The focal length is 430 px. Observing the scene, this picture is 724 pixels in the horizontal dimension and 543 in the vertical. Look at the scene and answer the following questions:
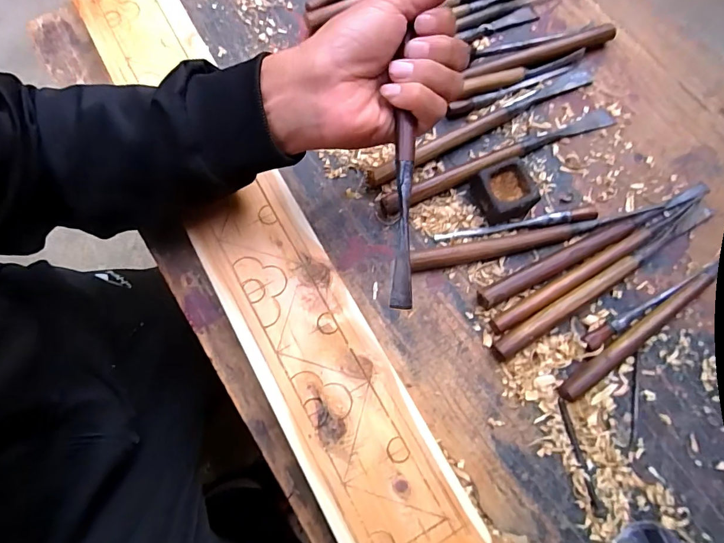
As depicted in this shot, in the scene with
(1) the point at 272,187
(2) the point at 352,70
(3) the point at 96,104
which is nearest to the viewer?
(2) the point at 352,70

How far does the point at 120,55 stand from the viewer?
1.424 feet

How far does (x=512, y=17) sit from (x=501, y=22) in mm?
17

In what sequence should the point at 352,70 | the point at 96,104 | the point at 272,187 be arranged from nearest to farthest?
the point at 352,70 < the point at 96,104 < the point at 272,187

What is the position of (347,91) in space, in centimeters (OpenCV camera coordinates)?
(-0.9, -11.2, 26.7)

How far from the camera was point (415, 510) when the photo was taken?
1.024ft

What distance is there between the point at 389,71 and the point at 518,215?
19.9 cm

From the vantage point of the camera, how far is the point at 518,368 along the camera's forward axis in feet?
1.211

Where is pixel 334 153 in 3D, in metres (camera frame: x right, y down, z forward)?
(-0.028, -0.118, 0.429)

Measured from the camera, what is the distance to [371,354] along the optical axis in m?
0.346

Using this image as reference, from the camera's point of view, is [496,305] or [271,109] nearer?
[271,109]

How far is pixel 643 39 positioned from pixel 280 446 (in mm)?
559

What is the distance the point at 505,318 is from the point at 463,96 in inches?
8.89

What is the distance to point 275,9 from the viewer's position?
485 millimetres

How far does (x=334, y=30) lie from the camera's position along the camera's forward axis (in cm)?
25.5

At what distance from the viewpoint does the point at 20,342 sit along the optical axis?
0.905ft

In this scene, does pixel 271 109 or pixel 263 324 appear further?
pixel 263 324

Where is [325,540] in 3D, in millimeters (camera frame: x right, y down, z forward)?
(-28, 209, 330)

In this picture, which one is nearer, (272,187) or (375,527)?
(375,527)

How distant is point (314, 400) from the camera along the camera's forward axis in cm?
33.4

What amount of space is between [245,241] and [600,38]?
1.390 ft

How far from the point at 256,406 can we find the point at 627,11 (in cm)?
56.8

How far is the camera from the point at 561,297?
1.229 ft
